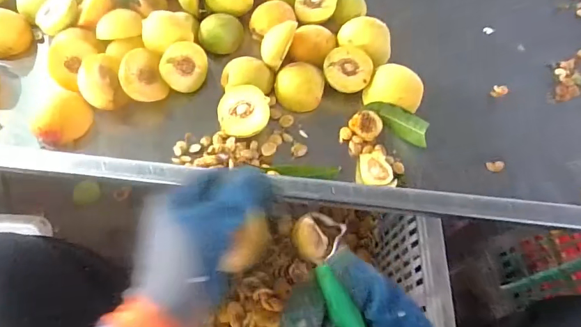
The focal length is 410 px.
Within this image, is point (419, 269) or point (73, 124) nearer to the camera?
point (73, 124)

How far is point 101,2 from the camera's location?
472 mm

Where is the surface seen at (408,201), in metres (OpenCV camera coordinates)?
(0.106, 0.034, 0.404)

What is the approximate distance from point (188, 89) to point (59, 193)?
0.521 m

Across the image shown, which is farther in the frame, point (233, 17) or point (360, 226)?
point (360, 226)

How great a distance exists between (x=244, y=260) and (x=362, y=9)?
38.8 cm

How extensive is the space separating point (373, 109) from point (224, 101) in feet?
0.550

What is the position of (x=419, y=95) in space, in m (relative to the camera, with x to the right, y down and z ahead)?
(0.140, -0.078, 0.482)

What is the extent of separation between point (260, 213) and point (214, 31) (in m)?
0.273

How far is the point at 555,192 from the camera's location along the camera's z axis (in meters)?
0.470

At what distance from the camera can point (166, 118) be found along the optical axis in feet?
1.546

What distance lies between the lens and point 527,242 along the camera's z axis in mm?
761

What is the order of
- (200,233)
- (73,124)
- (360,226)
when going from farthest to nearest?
(360,226) → (73,124) → (200,233)

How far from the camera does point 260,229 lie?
324mm

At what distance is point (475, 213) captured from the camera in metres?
0.405

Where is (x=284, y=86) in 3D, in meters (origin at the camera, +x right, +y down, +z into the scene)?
(-0.009, -0.089, 0.472)

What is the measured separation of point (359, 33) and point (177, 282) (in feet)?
1.198

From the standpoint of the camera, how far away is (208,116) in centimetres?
48.0

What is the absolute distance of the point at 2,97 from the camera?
451 mm

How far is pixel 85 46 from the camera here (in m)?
0.458

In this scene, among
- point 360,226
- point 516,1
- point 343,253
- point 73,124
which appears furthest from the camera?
point 360,226

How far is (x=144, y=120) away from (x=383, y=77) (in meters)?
0.282

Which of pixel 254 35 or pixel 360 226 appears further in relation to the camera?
pixel 360 226
